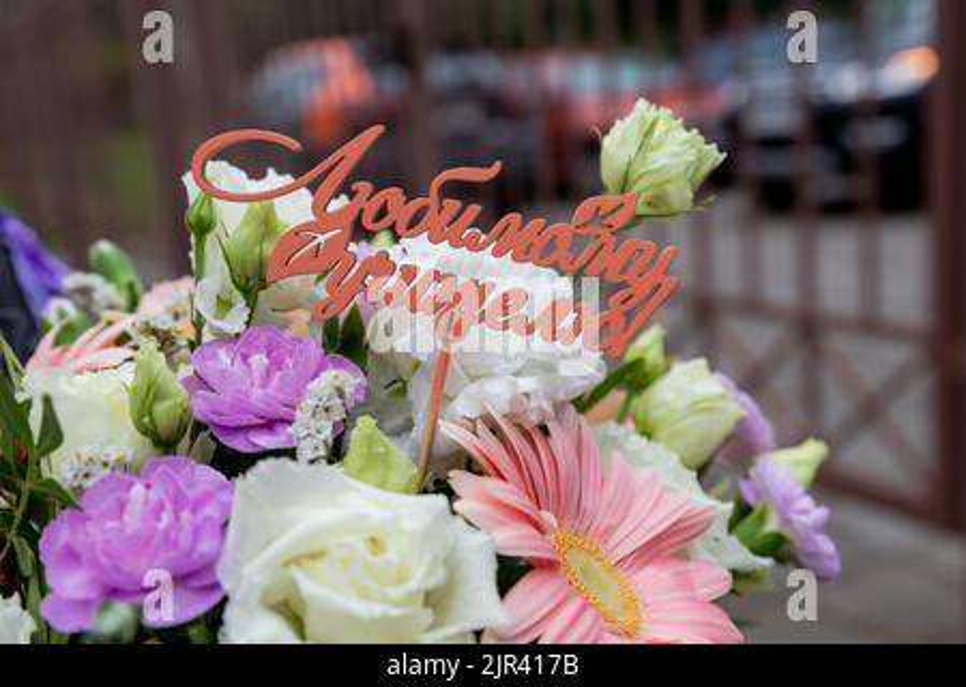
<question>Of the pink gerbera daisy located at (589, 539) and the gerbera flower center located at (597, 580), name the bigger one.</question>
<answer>pink gerbera daisy</answer>
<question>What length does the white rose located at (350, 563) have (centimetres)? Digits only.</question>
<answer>7.5</answer>
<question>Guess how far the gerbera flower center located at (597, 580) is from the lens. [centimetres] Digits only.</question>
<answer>63.7</answer>
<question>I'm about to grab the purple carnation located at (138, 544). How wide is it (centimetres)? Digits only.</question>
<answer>6.1</answer>
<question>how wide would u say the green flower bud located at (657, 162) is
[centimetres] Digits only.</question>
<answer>3.3</answer>
